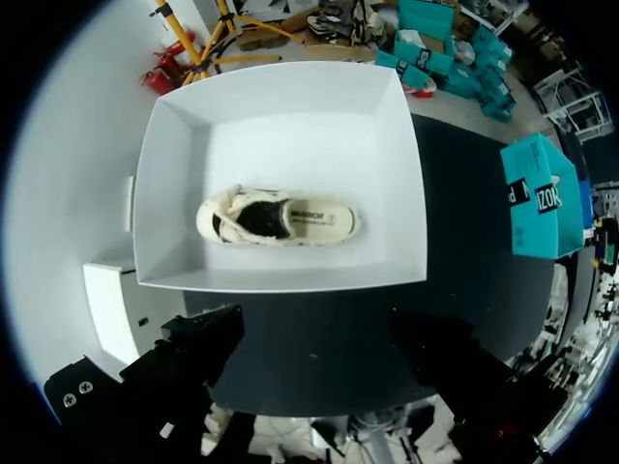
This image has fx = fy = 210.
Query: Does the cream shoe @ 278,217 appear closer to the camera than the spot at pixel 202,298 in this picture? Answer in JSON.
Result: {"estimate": true}
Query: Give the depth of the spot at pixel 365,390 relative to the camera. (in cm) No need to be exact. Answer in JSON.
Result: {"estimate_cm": 35}
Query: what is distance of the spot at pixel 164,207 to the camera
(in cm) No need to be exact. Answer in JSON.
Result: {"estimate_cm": 27}
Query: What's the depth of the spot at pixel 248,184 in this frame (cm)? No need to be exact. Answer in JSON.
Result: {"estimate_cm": 34}
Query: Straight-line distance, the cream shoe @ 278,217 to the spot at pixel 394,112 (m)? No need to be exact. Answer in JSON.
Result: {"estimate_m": 0.23}
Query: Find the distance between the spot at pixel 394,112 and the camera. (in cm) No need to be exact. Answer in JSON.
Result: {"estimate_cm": 24}
